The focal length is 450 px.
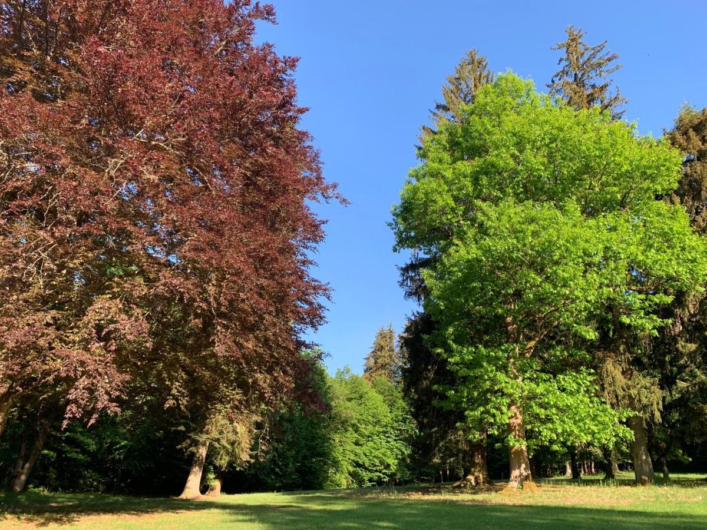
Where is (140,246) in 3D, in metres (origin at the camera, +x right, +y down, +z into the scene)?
(-3.80, -0.33, 7.99)

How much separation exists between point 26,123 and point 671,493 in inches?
721

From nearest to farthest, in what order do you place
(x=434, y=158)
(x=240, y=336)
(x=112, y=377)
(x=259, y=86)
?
(x=112, y=377) < (x=240, y=336) < (x=259, y=86) < (x=434, y=158)

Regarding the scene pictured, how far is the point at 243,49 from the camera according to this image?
12.9 metres

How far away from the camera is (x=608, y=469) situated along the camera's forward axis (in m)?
23.6

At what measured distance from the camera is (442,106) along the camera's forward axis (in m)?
24.6

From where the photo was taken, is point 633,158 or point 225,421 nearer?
point 633,158

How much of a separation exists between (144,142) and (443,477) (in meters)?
47.7

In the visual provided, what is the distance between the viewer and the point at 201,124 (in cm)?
924

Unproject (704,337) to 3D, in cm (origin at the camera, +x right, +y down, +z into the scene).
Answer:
(1338, 277, 1705)

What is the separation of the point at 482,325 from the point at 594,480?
1311cm

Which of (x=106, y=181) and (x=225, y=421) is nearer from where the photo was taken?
(x=106, y=181)

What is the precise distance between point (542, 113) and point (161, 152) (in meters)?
14.6

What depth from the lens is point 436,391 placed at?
20391 millimetres

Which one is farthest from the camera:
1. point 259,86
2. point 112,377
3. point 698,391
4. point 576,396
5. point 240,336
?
point 698,391

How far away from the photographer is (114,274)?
377 inches

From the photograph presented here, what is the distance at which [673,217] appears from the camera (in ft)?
52.6

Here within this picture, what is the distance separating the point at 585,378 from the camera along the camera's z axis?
14.4 meters

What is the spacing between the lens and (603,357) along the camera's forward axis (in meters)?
17.4

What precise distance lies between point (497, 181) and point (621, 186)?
430cm

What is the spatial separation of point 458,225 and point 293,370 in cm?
982

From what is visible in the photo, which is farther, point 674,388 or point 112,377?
point 674,388

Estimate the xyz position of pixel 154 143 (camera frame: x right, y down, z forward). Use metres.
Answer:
(-3.88, -2.37, 8.72)
